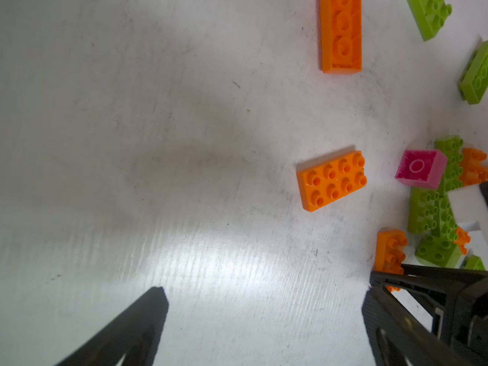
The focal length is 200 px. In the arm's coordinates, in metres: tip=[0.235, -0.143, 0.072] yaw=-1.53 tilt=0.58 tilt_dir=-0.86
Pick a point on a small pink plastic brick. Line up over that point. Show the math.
Small pink plastic brick: at (421, 168)
Going straight down, the gripper lands at: (227, 247)
Gap right in the picture ≈ 0.187 m
Gap up in the picture ≈ 0.049 m
Picture right, in the arm's axes = (cos(yaw), sin(yaw)) = (cos(-1.53), sin(-1.53)) = (0.041, -0.999)
Picture up, in the arm's axes = (-sin(yaw), cos(yaw)) = (0.999, 0.041)
Move = gap right * picture right + gap up * picture up = 0.187 * (0.041, -0.999) + 0.049 * (0.999, 0.041) = (0.057, -0.185) m
New position = tip + move = (0.235, -0.143) + (0.057, -0.185) = (0.292, -0.328) m
Length of the move = sqrt(0.057^2 + (-0.185)^2) = 0.194 m
Already lined up (within 0.02 m)? 0.194 >= 0.02, so no
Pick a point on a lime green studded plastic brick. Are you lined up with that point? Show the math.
Lime green studded plastic brick: at (484, 61)
Going straight down, the gripper lands at: (227, 247)
Gap right in the picture ≈ 0.304 m
Gap up in the picture ≈ 0.162 m
Picture right, in the arm's axes = (cos(yaw), sin(yaw)) = (cos(-1.53), sin(-1.53)) = (0.041, -0.999)
Picture up, in the arm's axes = (-sin(yaw), cos(yaw)) = (0.999, 0.041)
Move = gap right * picture right + gap up * picture up = 0.304 * (0.041, -0.999) + 0.162 * (0.999, 0.041) = (0.174, -0.297) m
New position = tip + move = (0.235, -0.143) + (0.174, -0.297) = (0.409, -0.440) m
Length of the move = sqrt(0.174^2 + (-0.297)^2) = 0.344 m
Lined up (within 0.02 m)? 0.344 >= 0.02, so no
